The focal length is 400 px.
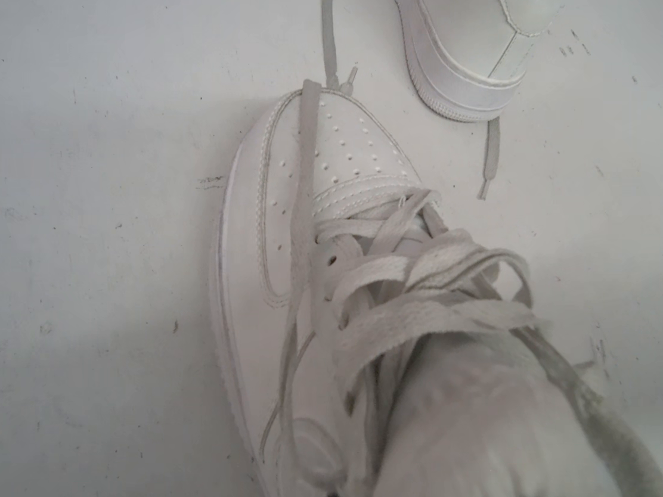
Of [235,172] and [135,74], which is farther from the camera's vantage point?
[135,74]

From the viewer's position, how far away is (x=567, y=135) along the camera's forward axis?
1.055ft

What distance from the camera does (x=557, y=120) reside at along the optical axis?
0.326 meters

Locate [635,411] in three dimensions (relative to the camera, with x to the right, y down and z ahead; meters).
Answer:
(0.181, 0.090, 0.233)

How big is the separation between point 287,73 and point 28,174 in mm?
164

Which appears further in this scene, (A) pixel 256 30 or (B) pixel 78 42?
(A) pixel 256 30

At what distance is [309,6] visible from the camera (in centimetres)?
31.5

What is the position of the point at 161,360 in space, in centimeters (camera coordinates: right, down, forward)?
(-7.9, 4.9, 18.8)

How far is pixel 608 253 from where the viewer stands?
279 mm

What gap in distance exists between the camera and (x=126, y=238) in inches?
8.17

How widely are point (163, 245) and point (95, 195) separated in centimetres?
4.4

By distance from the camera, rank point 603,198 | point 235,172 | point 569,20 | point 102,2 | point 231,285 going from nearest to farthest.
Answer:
1. point 231,285
2. point 235,172
3. point 102,2
4. point 603,198
5. point 569,20

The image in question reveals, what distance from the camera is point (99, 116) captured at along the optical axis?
0.765 ft

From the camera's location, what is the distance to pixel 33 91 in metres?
0.231

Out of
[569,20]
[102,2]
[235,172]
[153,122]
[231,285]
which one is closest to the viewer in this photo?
[231,285]

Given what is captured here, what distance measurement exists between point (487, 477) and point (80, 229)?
8.31 inches

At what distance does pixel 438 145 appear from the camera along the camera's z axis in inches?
11.17

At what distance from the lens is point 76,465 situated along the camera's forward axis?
6.53 inches

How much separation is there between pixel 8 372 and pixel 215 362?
0.278 ft

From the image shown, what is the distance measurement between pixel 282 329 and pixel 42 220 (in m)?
0.149

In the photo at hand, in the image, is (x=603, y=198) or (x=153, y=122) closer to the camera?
(x=153, y=122)

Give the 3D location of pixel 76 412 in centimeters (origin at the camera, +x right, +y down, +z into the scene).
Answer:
(-10.8, 6.6, 17.3)

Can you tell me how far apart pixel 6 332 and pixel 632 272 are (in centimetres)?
36.9
